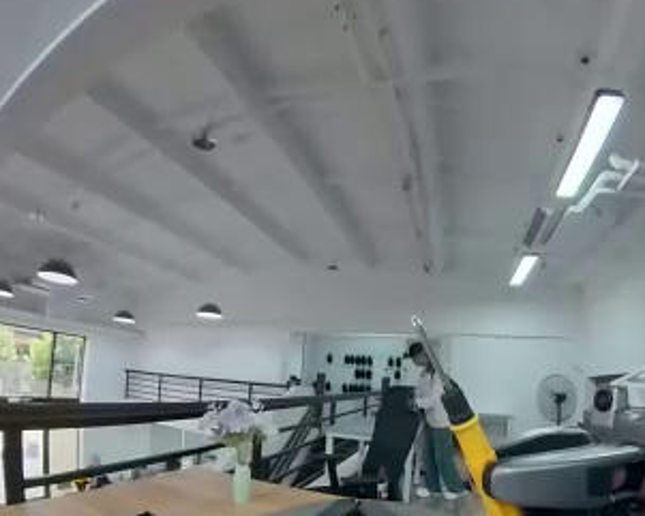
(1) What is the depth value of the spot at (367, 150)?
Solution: About 352.0 cm.
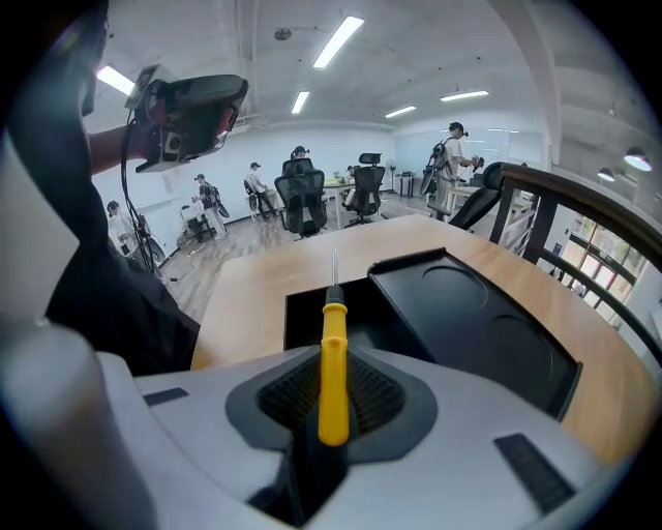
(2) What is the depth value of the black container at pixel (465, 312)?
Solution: About 13.3 cm.
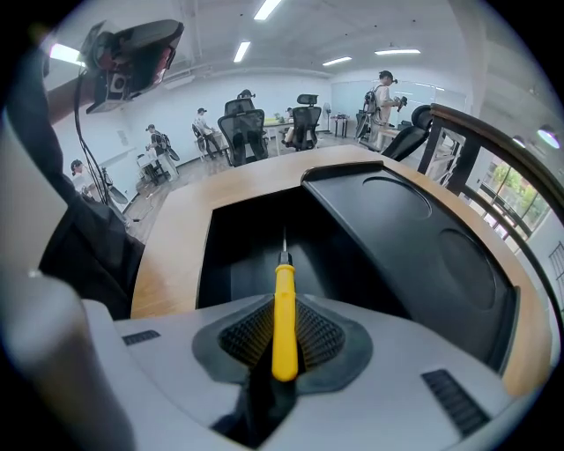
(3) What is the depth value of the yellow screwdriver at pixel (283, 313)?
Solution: About 9.7 cm.
